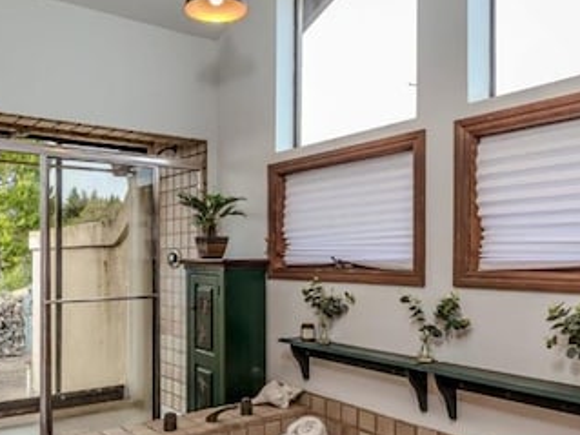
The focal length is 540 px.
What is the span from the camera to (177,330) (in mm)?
3789

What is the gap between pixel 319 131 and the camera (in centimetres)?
335

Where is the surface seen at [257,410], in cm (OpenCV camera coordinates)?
(-19, 106, 289)

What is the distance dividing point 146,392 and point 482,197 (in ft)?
8.83

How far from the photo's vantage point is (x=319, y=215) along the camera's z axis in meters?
3.13

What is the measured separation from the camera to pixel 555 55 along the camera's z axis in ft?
7.75

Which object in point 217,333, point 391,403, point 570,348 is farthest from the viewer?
point 217,333

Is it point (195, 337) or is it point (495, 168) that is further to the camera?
point (195, 337)

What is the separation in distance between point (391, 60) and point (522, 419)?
1796 mm

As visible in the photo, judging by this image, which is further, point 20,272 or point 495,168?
point 20,272

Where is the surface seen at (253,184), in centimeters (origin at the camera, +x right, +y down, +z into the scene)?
(-26, -21, 357)

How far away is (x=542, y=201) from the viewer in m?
2.25

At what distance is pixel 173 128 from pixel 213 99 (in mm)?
413

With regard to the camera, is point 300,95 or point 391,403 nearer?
point 391,403

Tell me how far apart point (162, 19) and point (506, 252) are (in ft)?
8.53

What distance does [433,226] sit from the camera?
2.55 m

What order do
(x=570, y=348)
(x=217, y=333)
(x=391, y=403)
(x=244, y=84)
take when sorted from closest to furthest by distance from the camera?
(x=570, y=348) < (x=391, y=403) < (x=217, y=333) < (x=244, y=84)

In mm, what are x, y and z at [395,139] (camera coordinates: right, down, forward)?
(478, -360, 2718)

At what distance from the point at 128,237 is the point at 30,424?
1.42m

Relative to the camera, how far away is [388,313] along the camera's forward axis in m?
2.71

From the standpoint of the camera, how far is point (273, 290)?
3.33m

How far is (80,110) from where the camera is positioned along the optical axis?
3.30 metres

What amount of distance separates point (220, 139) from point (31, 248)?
1522 mm
